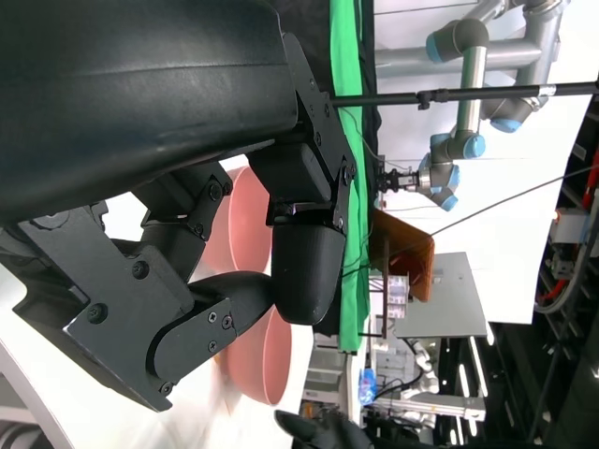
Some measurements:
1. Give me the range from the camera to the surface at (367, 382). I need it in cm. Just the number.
147.8
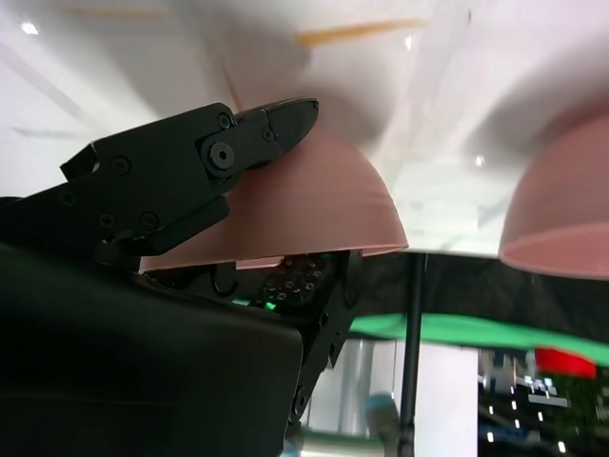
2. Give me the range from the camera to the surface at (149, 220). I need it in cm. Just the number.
7.8
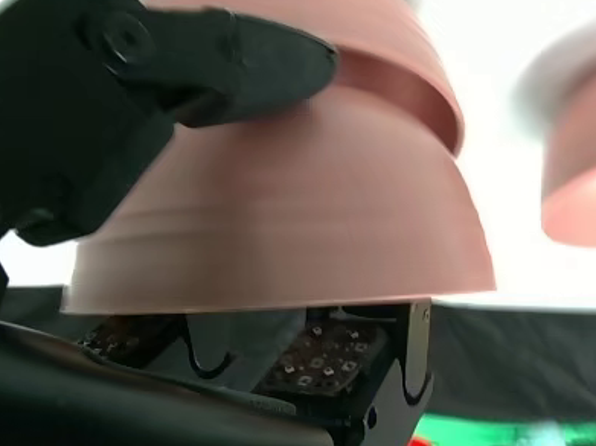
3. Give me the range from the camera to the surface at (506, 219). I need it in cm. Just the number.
41.4
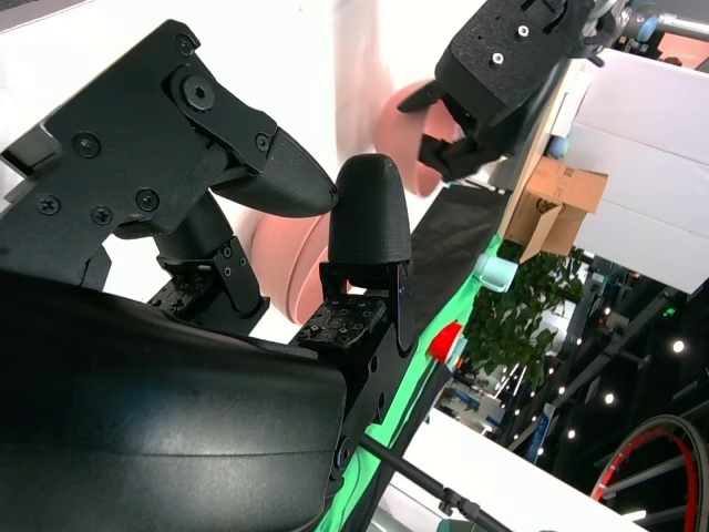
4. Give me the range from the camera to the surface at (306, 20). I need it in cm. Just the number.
30.5
